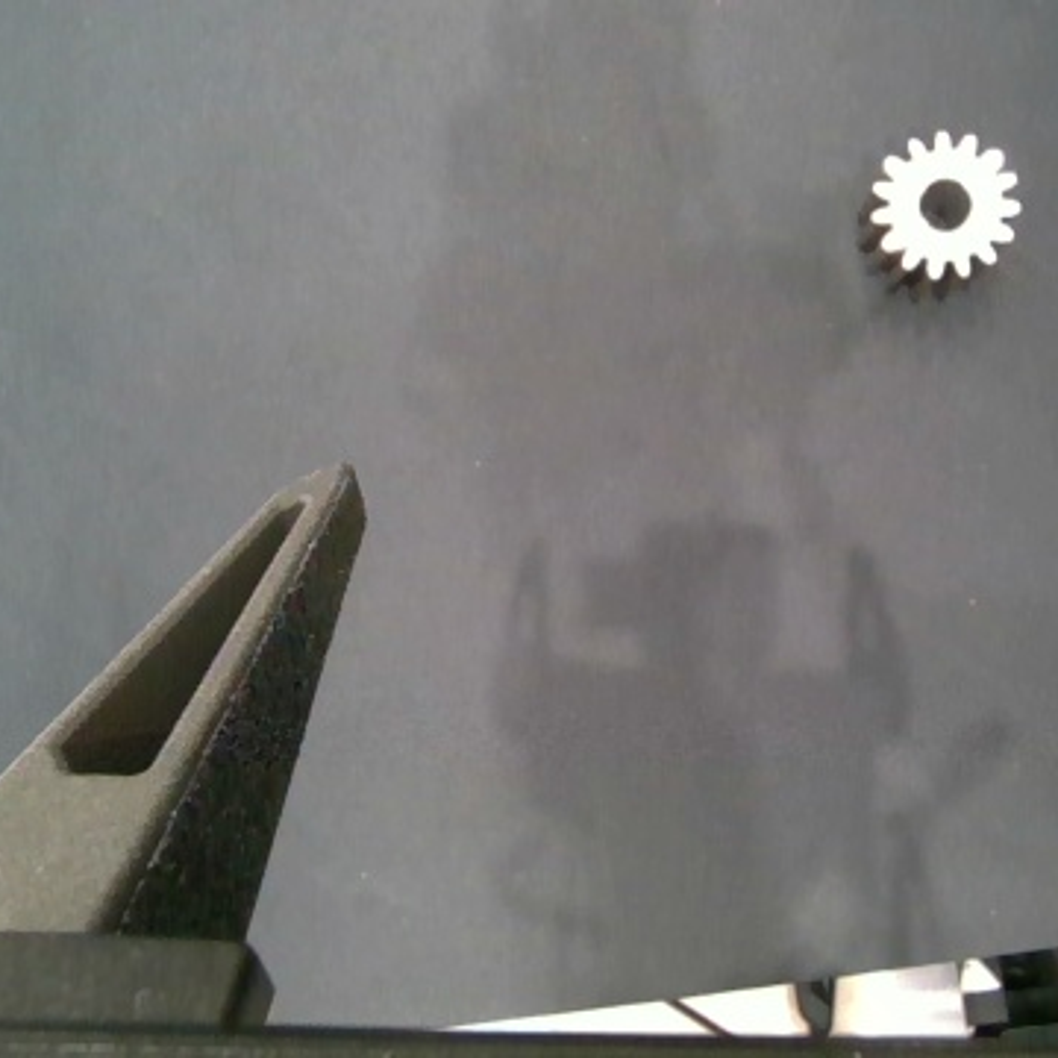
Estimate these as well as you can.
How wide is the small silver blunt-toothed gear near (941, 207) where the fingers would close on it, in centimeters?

roughly 4.4cm

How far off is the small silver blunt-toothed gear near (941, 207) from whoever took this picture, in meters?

Roughly 0.287m.

